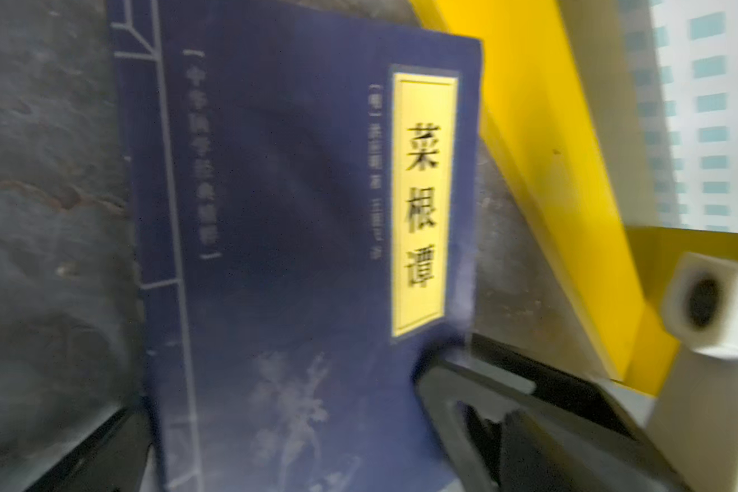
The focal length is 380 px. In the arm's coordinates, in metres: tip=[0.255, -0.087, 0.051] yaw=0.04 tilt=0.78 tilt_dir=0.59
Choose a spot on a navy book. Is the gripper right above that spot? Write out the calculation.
Navy book: pixel (287, 242)
Where the gripper would land: (264, 394)
Offset right in the picture: about 0.008 m
Offset up in the picture: about 0.043 m
Picture right, in the arm's axes = (cos(yaw), sin(yaw)) = (cos(0.04), sin(0.04)) = (0.999, 0.040)
Picture up, in the arm's axes = (-sin(yaw), cos(yaw)) = (-0.040, 0.999)
Move = offset right * picture right + offset up * picture up = 0.008 * (0.999, 0.040) + 0.043 * (-0.040, 0.999) = (0.006, 0.043) m
Goal = tip + move = (0.255, -0.087) + (0.006, 0.043) = (0.261, -0.044) m
Distance to move = sqrt(0.006^2 + 0.043^2) = 0.043 m
Lined up (within 0.02 m)? 0.043 >= 0.02, so no
